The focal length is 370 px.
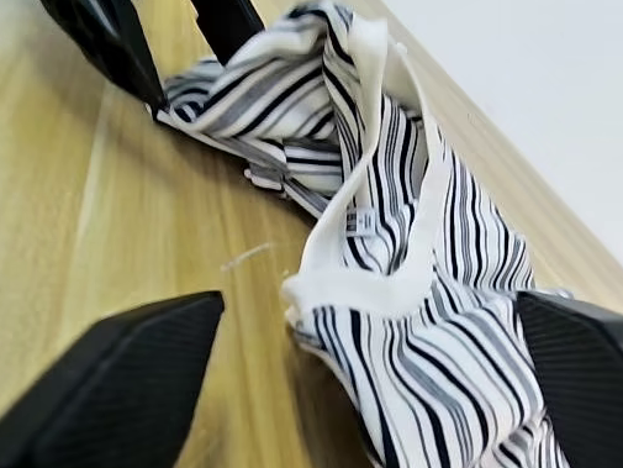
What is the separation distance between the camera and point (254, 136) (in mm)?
187

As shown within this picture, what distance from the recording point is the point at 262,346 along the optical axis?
13.9 cm

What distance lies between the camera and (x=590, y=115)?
0.64 metres

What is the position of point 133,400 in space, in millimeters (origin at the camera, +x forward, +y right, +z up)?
(61, -29, -28)

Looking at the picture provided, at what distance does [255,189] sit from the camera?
21.1cm

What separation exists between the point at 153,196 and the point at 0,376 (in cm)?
8.9

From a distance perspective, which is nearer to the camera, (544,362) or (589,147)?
(544,362)

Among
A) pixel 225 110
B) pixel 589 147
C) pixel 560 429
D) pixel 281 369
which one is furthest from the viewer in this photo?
pixel 589 147

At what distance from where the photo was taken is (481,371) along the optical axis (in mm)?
139

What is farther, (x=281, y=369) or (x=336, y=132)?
(x=336, y=132)

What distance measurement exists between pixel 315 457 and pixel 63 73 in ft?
0.66

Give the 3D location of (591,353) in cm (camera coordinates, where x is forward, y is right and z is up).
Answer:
(6.2, 5.0, -2.1)

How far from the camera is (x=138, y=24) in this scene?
0.17 meters

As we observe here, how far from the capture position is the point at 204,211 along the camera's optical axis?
176 mm

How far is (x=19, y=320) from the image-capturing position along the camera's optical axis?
103 millimetres

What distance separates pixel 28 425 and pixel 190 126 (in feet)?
0.54

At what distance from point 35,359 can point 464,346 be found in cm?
14.3
